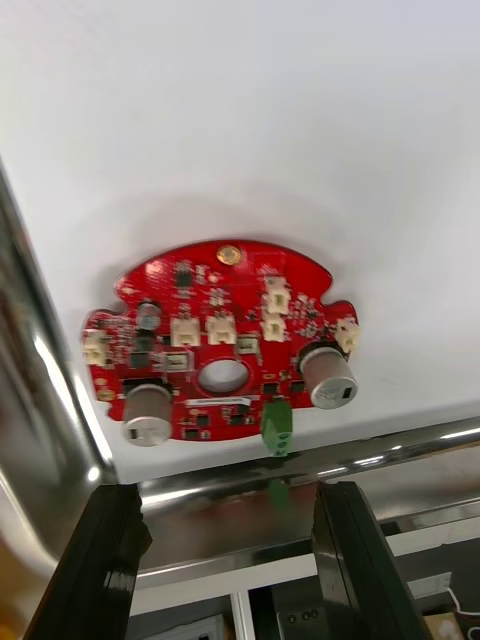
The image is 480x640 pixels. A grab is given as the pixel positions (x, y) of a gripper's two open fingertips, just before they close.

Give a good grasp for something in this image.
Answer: [[174, 428], [218, 201]]

